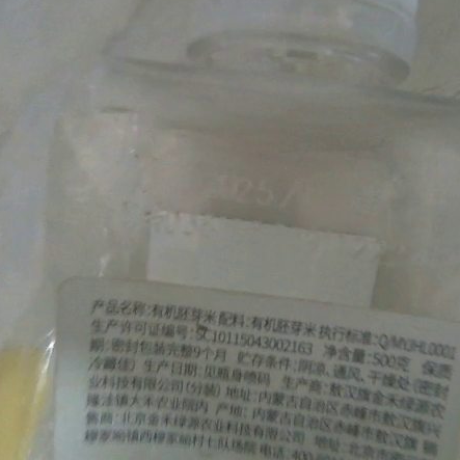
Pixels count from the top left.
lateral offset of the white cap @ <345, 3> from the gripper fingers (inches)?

right: 1.0 inches

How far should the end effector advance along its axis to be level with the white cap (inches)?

around 1.7 inches

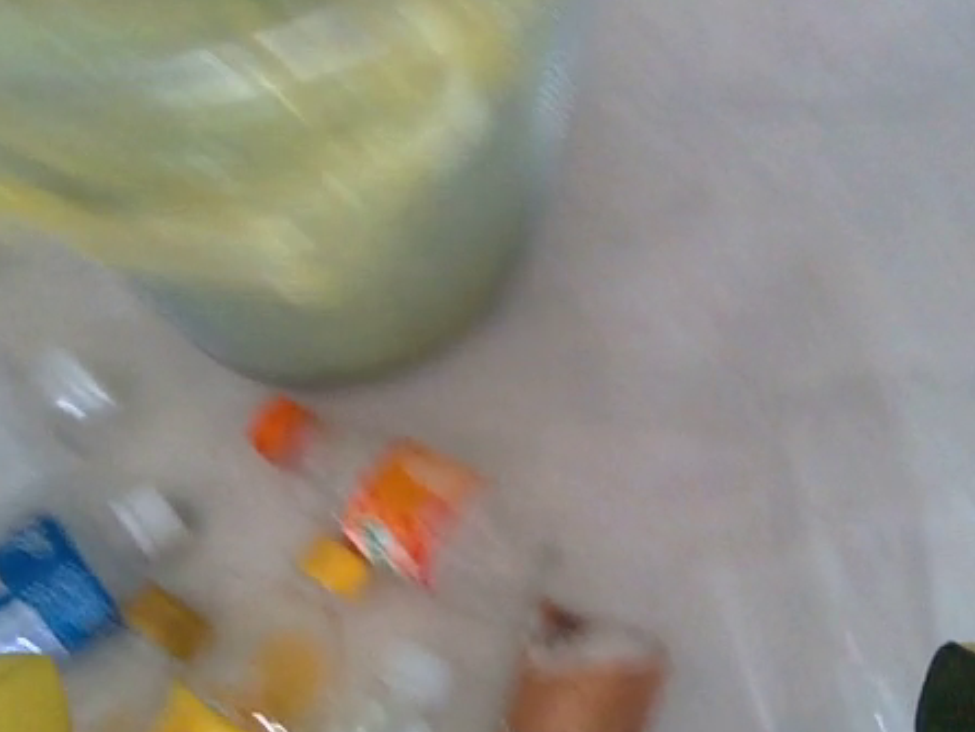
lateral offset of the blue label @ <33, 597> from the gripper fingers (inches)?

left: 7.3 inches

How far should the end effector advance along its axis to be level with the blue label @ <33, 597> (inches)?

around 8.1 inches

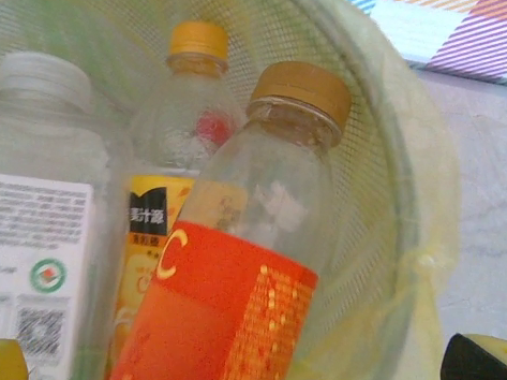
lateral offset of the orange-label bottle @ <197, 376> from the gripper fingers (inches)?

left: 0.4 inches

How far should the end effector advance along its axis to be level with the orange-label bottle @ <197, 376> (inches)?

around 0.8 inches

